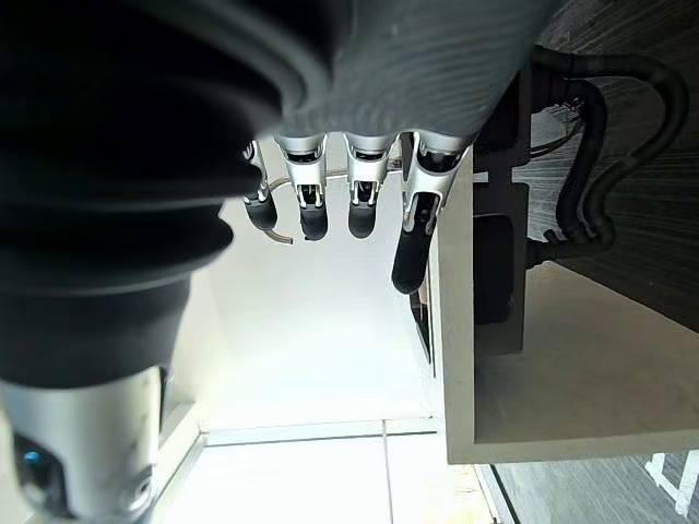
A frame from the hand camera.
Between pixel (24, 412) and pixel (422, 107), the lens is nearest to pixel (24, 412).
The depth at pixel (297, 153) is 14 cm.
Pixel (140, 394) has a depth from the camera of 6 cm.
